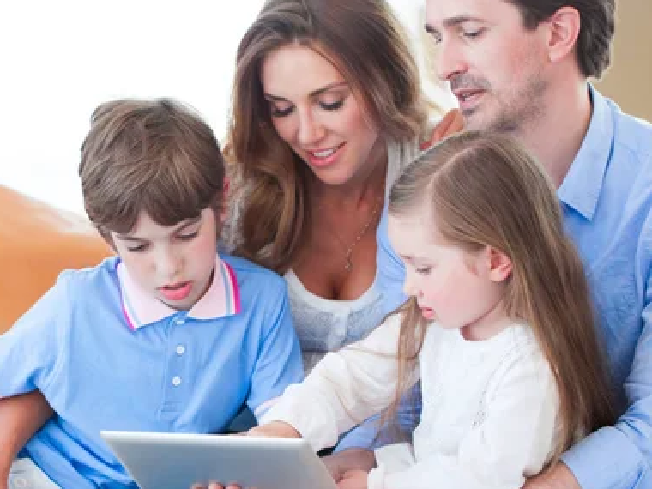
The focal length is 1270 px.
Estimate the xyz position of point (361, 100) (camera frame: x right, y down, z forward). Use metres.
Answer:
(0.05, -0.22, 1.92)

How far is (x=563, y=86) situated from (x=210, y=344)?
0.64m

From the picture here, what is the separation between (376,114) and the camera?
1.94 m

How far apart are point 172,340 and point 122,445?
0.35 metres

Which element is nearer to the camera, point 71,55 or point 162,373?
point 162,373

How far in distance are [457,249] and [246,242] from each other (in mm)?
555

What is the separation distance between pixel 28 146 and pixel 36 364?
1.88 meters

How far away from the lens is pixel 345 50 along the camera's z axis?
1.90 meters

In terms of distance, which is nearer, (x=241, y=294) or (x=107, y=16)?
(x=241, y=294)

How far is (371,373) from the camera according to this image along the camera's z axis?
177cm

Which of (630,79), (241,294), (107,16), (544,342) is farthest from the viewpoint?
(107,16)

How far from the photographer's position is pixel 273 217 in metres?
2.05

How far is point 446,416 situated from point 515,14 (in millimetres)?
589

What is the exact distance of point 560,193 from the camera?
70.8 inches

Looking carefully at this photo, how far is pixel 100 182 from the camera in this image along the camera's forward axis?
174 centimetres

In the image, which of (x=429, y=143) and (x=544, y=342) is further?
(x=429, y=143)

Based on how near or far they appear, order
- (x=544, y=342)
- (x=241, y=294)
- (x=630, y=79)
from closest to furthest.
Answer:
(x=544, y=342) < (x=241, y=294) < (x=630, y=79)

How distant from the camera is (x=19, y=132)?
3600 mm

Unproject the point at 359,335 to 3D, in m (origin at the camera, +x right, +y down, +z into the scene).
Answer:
(0.05, 0.14, 1.96)

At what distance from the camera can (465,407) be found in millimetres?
1621

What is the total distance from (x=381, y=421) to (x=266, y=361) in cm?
18

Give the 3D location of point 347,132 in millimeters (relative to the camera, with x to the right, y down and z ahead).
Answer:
(32, -168, 1919)

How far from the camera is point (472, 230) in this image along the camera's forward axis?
5.13ft
